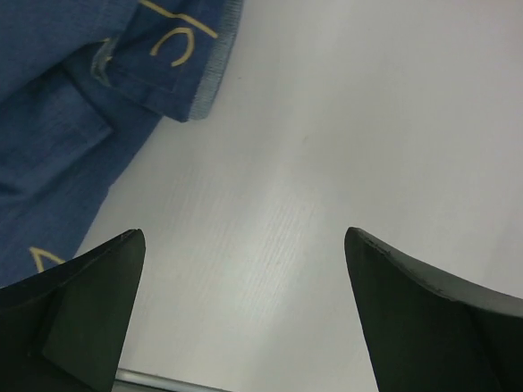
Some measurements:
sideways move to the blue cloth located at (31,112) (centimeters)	left 17
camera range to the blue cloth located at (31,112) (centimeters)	28
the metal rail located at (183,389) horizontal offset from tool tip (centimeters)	left 6
